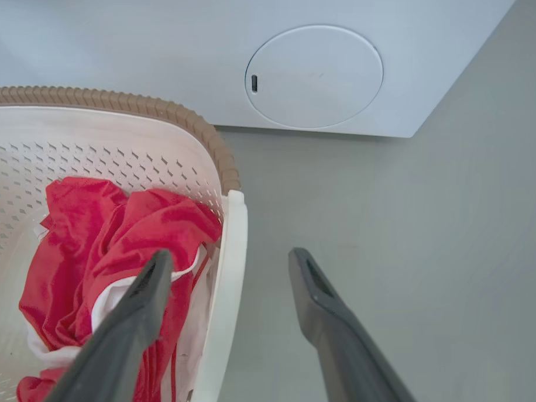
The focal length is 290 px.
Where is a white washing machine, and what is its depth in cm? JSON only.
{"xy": [85, 38], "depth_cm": 22.8}
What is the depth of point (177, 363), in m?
0.190
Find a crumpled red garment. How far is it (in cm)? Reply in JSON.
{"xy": [97, 243], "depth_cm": 23.6}
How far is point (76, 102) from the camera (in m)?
0.187
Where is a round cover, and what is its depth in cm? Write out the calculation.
Location: (313, 76)
Opposite edges: (245, 77), (382, 77)
Size in the image = 382 - 245 = 137 px
True size ~ 10.7 cm
Depth = focal length * true size / size in the image = 290 * 10.7 / 137 = 22.6 cm
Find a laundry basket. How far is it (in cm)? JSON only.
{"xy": [55, 96], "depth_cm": 18.7}
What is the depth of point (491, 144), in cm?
27.6
